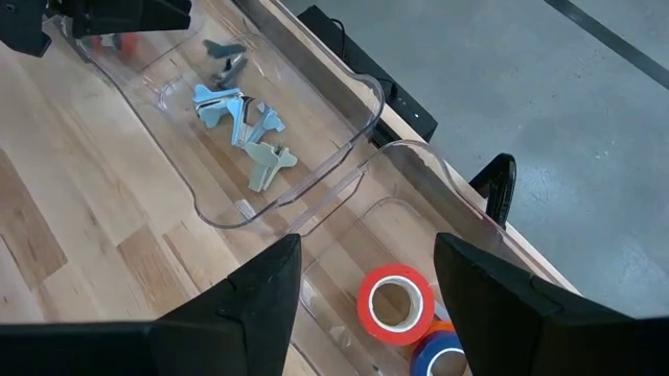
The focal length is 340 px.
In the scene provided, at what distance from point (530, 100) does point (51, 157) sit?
144.5cm

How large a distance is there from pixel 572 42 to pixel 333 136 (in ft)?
4.896

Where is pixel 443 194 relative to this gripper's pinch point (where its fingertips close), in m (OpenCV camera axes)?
(0.087, -0.013, 0.210)

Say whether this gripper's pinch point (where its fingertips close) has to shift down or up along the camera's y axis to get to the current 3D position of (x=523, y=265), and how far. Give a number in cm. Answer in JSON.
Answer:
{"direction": "down", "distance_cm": 4.8}

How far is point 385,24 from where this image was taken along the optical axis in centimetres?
144.7

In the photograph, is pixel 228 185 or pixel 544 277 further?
pixel 228 185

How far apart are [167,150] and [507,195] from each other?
0.351 metres

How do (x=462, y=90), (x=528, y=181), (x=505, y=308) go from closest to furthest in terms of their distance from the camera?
1. (x=505, y=308)
2. (x=528, y=181)
3. (x=462, y=90)

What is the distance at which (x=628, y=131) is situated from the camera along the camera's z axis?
1.243 metres

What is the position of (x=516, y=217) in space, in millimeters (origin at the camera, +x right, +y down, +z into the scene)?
(617, 102, 1172)

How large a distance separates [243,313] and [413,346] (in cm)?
27.8

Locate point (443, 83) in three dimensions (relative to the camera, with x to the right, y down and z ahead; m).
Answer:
(0.414, -0.422, 1.347)

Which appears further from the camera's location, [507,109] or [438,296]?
[507,109]

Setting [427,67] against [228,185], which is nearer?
[228,185]

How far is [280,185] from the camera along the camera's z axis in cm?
35.6

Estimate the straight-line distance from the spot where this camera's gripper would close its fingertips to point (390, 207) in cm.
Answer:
23.7

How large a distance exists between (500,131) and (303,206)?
1.150 meters

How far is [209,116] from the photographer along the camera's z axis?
1.225 feet

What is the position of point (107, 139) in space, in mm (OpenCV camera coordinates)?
(-266, -56, 382)

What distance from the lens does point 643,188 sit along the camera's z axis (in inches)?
46.32

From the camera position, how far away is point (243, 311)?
6.0cm

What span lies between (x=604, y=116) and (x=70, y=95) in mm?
1592

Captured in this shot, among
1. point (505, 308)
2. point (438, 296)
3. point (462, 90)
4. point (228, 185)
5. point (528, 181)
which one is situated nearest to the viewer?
point (505, 308)

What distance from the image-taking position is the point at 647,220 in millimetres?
1144

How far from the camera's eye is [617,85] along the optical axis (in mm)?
1301

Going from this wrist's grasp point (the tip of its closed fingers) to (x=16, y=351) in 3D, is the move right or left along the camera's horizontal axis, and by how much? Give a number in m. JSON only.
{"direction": "left", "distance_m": 0.044}

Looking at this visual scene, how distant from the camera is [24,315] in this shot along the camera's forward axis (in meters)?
0.326
